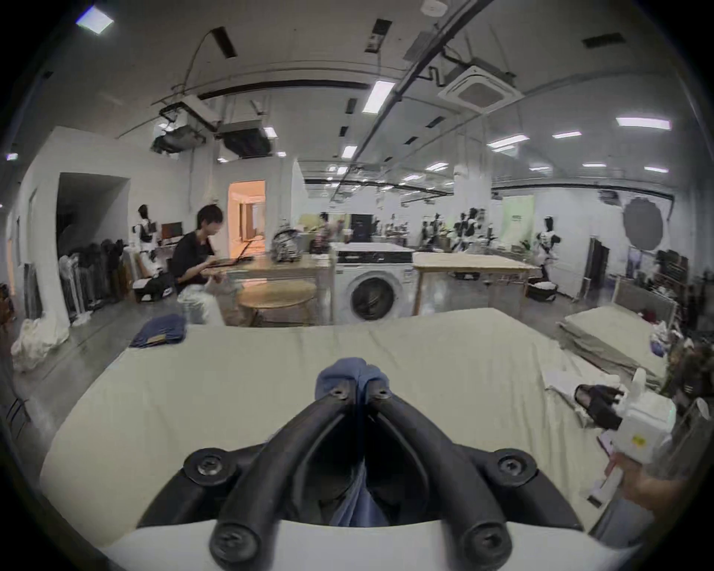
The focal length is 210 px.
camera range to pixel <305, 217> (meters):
7.37
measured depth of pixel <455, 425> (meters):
0.43
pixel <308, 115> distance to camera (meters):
5.79
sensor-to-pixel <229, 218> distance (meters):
5.45
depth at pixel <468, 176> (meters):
5.59
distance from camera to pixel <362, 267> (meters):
1.48
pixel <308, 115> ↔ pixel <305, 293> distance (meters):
7.45
